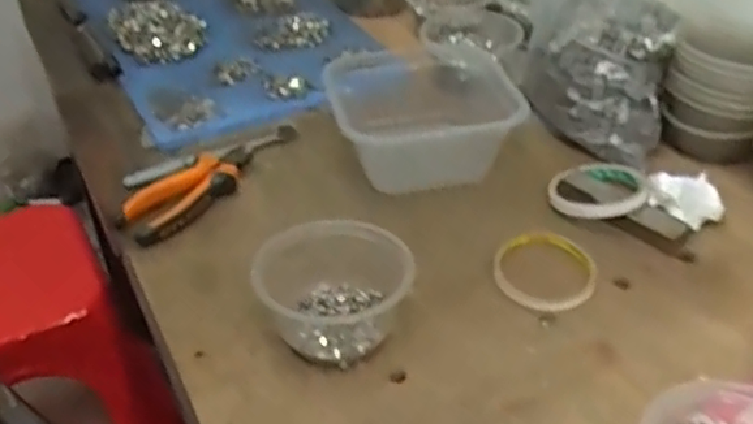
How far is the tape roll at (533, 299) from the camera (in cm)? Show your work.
Edge pixels: (492, 270), (597, 270)
True size across the line of sight ~ 8.7 cm
Size in pixels = 597 - 492 = 105 px
Focal length ~ 770 px
Depth = focal length * true size / size in pixels = 770 * 8.7 / 105 = 63.8 cm
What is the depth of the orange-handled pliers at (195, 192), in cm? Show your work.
Edge pixels: (118, 228), (295, 129)
True size across the line of sight ~ 19.4 cm
Size in pixels = sqrt((295 - 118)**2 + (228 - 129)**2) = 203 px
Depth = focal length * true size / size in pixels = 770 * 19.4 / 203 = 73.6 cm
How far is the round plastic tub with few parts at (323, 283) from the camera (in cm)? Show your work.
Edge pixels: (250, 281), (413, 281)
True size across the line of sight ~ 12.3 cm
Size in pixels = 413 - 250 = 163 px
Depth = focal length * true size / size in pixels = 770 * 12.3 / 163 = 58.1 cm
